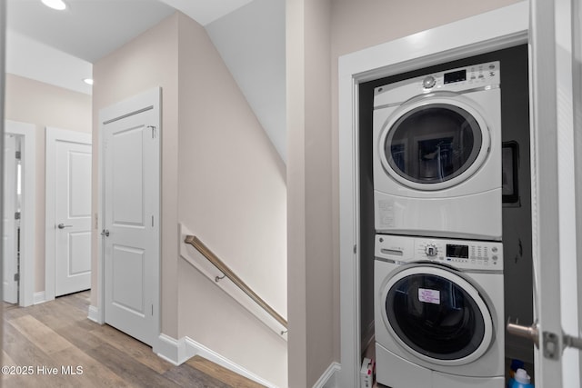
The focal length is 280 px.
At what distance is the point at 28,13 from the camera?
2.12 m

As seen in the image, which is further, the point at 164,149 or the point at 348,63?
the point at 164,149

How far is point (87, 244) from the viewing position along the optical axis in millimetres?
3727

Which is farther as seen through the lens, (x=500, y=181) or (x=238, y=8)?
(x=238, y=8)

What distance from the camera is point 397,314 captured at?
1.63 metres

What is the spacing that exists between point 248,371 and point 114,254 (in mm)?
1627

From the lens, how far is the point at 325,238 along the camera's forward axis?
173 centimetres

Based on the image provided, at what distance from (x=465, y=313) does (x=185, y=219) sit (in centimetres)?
189

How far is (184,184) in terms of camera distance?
2139 mm

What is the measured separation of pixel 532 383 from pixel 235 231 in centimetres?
229

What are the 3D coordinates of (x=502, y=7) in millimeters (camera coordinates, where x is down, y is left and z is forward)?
(-889, -1008, 1347)

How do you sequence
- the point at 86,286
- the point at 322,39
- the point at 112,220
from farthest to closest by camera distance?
the point at 86,286, the point at 112,220, the point at 322,39

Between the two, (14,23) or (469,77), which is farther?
(14,23)

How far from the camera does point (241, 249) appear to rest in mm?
2762

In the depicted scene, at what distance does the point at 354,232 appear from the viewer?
1704mm

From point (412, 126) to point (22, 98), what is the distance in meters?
4.07

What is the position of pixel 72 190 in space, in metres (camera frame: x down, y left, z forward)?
(-0.05, 2.78, 3.59)

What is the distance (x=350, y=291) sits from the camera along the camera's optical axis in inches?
66.8

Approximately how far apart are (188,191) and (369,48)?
1.59 metres

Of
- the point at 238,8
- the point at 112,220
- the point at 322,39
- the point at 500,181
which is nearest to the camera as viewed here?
the point at 500,181

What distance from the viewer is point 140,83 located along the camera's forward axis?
7.93ft

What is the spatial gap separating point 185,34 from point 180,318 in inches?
84.7

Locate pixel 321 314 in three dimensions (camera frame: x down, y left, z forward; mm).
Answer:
(712, -179, 1662)
